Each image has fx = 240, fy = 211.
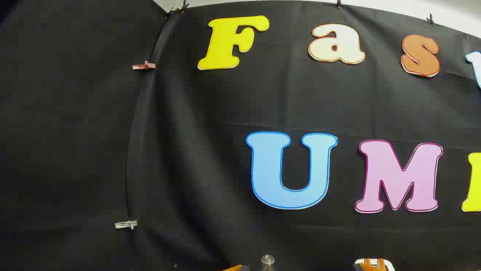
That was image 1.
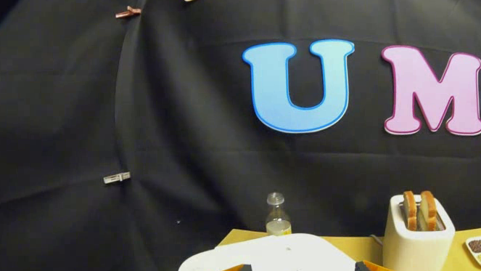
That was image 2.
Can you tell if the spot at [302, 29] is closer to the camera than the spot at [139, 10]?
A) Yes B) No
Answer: A)
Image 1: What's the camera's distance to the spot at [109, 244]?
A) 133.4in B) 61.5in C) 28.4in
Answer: C)
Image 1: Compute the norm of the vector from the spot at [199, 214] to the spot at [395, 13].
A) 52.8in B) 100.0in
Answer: A)
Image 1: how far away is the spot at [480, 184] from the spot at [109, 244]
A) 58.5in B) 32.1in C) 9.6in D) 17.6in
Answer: A)
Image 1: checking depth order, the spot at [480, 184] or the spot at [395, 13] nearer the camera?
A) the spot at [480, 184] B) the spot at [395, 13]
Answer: A)
